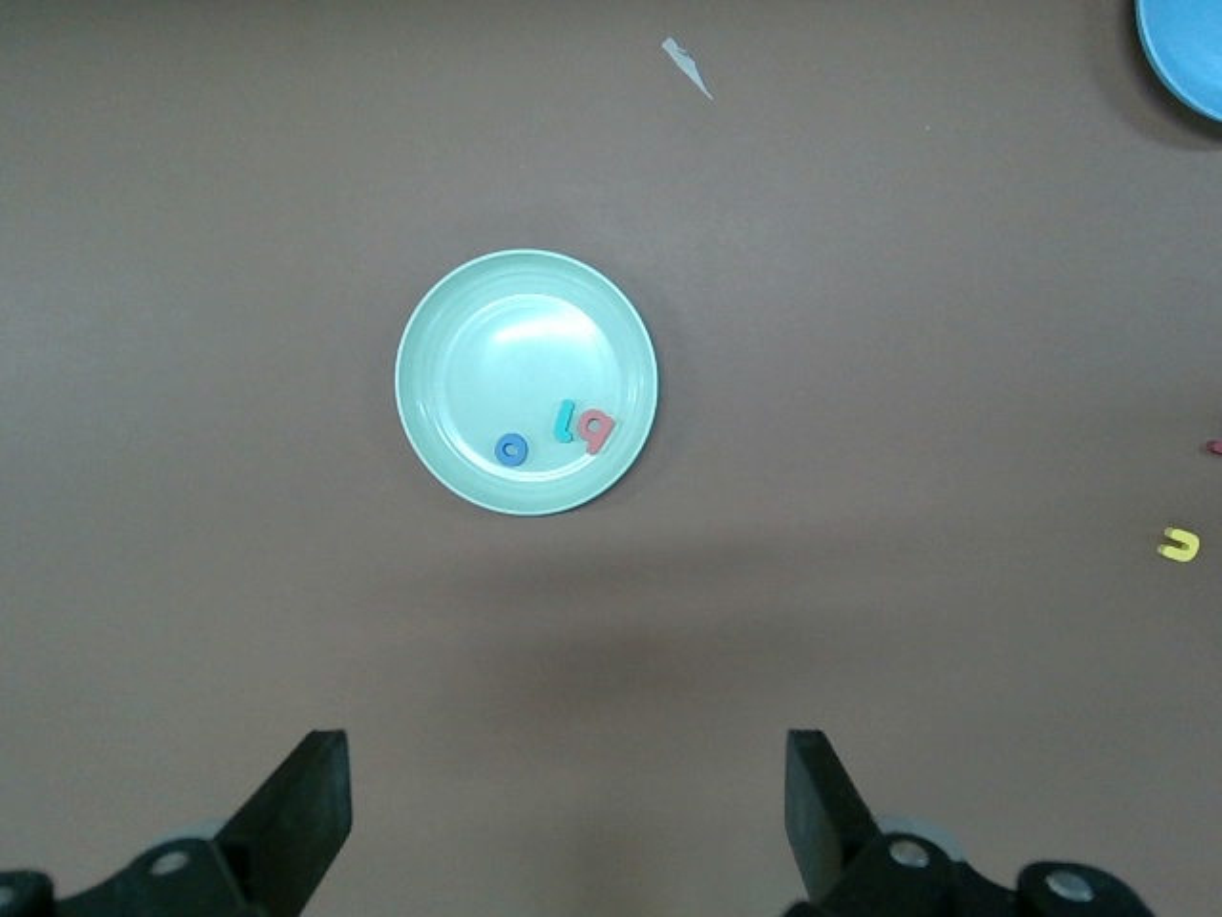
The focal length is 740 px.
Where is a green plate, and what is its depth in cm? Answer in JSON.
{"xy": [524, 367], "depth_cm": 57.1}
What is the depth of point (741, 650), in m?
0.594
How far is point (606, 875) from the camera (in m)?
0.622
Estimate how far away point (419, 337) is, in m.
0.560
